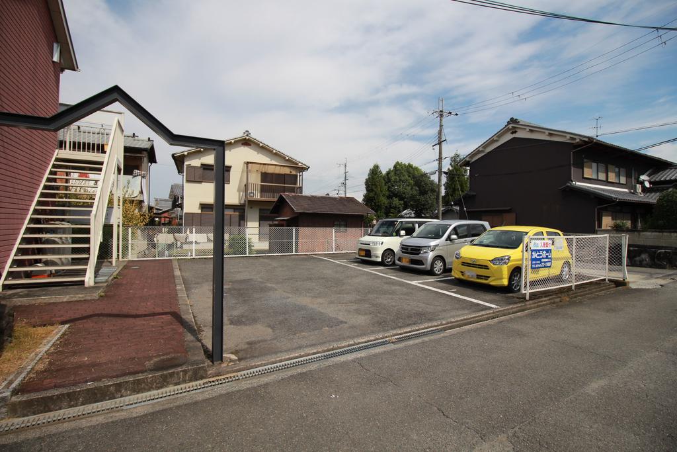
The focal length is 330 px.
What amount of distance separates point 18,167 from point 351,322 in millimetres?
7409

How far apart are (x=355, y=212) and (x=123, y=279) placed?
1325cm

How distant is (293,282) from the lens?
9305mm

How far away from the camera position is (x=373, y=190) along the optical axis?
1367 inches

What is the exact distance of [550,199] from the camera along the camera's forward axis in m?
18.6

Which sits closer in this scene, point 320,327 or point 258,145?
point 320,327

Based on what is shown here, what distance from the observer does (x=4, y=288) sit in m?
6.30

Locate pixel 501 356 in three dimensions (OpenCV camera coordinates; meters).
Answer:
(2.10, 1.68, 4.29)

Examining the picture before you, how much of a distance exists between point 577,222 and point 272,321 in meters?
18.1

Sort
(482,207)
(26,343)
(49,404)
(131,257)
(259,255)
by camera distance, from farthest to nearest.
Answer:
(482,207) > (259,255) > (131,257) > (26,343) > (49,404)

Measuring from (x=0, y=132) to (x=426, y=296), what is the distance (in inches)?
349

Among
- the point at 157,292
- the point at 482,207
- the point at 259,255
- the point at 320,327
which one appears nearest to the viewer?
the point at 320,327

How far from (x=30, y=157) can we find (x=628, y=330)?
12195mm

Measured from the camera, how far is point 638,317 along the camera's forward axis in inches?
245

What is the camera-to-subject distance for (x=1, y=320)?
3.71 meters

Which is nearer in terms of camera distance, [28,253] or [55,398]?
[55,398]

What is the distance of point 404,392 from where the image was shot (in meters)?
3.35

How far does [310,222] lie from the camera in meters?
19.0

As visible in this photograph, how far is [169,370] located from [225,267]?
856cm

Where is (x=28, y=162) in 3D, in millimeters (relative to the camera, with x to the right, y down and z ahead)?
(-6804, -1394, 7297)

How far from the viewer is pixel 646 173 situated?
21.8 metres

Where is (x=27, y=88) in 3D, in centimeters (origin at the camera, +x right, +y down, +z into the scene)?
(-677, -299, 723)
